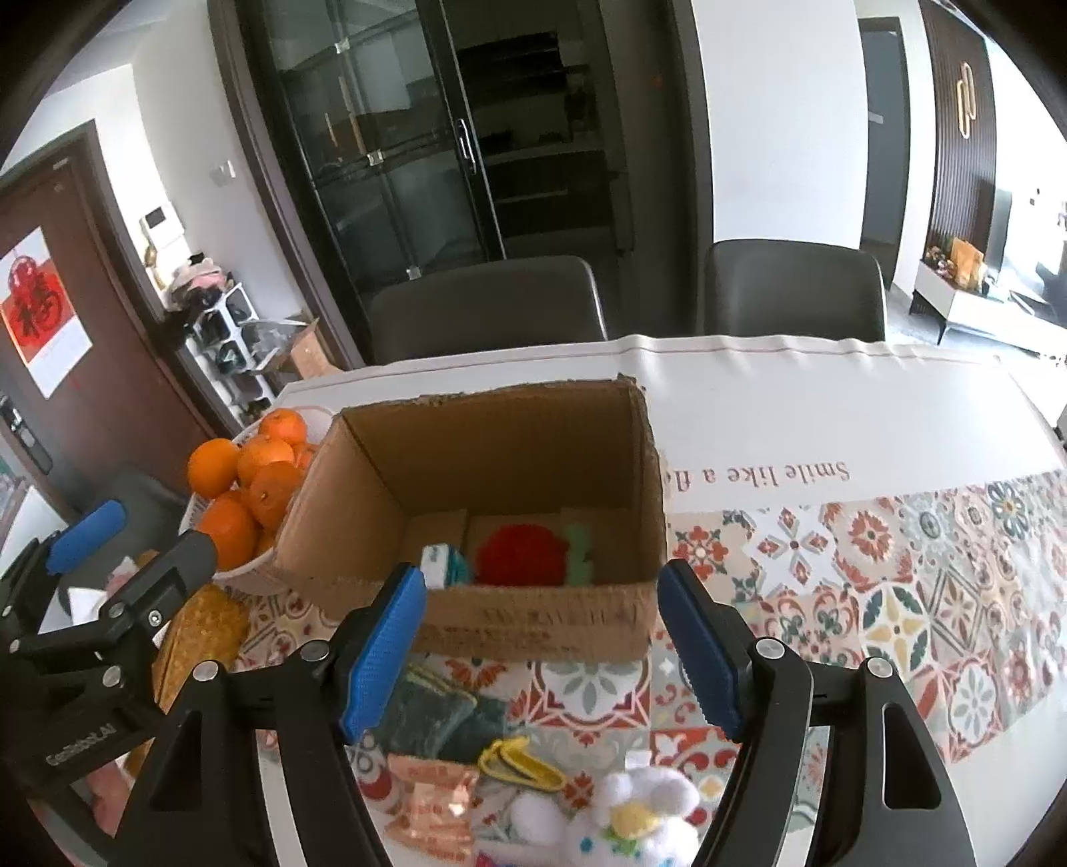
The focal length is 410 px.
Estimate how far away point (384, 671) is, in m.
0.083
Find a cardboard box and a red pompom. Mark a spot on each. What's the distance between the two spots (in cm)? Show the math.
Cardboard box: pixel (401, 477), depth ≈ 35.5 cm
Red pompom: pixel (520, 555), depth ≈ 28.7 cm
Offset across the image ≈ 12.2 cm
Depth offset = 35.5 - 28.7 = 6.8 cm
Total distance = √(offset across the image² + depth offset²) = √(12.2² + 6.8²) = 14.0 cm
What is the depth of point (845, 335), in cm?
53.4
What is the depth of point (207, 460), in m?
0.384
